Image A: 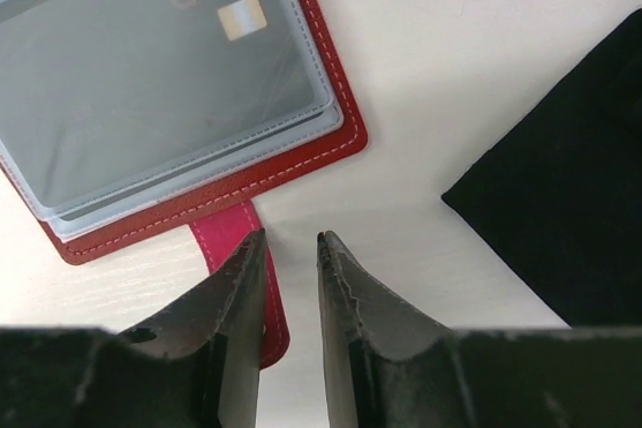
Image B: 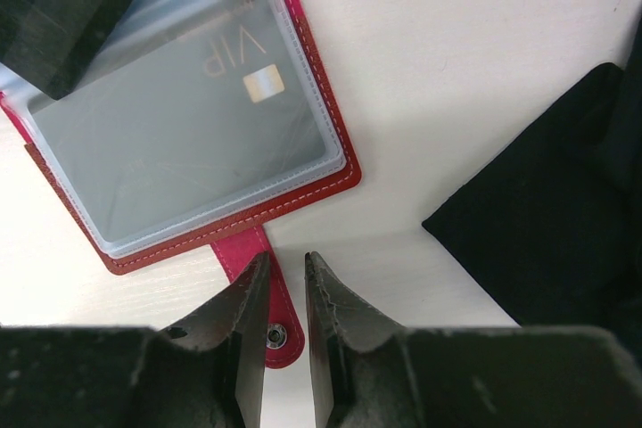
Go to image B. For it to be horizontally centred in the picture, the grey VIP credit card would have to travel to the right.
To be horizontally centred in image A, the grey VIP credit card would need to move right.
